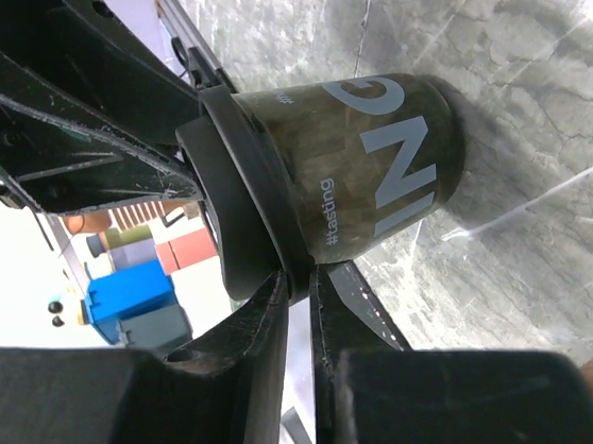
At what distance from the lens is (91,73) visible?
0.200 meters

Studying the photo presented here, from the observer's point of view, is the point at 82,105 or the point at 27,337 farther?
the point at 27,337

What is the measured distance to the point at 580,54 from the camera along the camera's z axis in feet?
0.395

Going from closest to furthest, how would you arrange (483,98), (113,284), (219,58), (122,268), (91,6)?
(483,98), (91,6), (219,58), (113,284), (122,268)

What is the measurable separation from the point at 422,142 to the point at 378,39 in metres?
0.075

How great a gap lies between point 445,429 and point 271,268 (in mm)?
120

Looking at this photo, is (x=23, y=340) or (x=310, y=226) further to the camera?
(x=23, y=340)

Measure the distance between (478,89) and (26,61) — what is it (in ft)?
0.623

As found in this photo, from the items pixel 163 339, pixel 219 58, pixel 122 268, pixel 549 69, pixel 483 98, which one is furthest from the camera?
pixel 122 268

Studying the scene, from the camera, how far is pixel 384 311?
0.306 m

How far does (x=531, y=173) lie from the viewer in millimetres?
150

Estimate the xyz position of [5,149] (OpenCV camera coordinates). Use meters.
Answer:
(-0.120, -0.030, 0.176)

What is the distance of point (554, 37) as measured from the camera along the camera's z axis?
0.413 feet

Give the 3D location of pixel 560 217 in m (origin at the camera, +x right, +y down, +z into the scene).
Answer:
(0.095, -0.002, 0.145)

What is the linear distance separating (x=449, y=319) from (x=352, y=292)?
118 mm

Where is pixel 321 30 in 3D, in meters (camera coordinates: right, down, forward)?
(0.015, -0.116, 0.252)

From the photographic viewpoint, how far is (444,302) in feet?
0.751

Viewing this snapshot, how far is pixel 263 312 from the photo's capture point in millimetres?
103

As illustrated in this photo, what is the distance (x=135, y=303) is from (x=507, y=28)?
2.619 m

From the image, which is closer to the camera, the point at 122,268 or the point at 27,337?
the point at 27,337

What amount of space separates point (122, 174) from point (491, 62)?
154mm

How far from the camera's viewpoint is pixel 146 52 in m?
0.189

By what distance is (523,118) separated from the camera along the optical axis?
0.146m
